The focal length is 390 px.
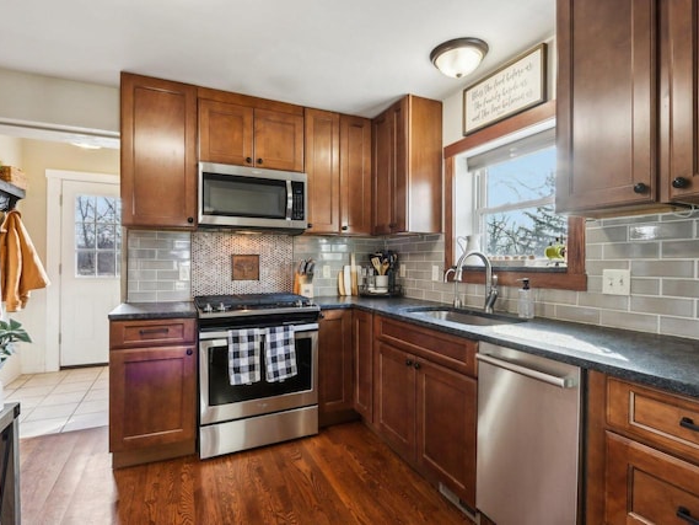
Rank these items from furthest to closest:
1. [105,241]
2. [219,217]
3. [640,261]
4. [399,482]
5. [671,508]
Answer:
[105,241], [219,217], [399,482], [640,261], [671,508]

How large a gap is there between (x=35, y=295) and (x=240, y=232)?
2623 millimetres

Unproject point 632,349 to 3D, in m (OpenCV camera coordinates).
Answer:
(0.97, 0.30, 1.31)

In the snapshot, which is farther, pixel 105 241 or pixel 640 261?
pixel 105 241

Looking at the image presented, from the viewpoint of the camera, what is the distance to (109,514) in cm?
186

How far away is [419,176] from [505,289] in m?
1.00

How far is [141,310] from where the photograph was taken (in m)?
2.38

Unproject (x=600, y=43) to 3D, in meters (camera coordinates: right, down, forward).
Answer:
(0.93, -0.81, 1.42)

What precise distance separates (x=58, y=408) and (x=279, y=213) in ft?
7.86

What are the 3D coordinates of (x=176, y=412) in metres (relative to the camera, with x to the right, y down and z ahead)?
(-1.04, 0.90, 2.36)

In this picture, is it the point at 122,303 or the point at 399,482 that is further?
the point at 122,303

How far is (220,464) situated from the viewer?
2.33 m

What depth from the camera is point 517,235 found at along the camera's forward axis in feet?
7.85

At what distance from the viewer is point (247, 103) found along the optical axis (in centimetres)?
277

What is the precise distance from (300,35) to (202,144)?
1047 mm

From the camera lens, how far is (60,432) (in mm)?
2753

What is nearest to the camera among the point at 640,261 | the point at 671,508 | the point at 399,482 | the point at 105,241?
the point at 671,508

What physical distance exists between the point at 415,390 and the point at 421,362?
0.60ft

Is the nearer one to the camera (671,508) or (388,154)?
(671,508)

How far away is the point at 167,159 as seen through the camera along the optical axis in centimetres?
259

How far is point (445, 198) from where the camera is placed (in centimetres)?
276

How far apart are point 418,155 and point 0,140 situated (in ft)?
12.2

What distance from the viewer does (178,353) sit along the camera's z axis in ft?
7.72
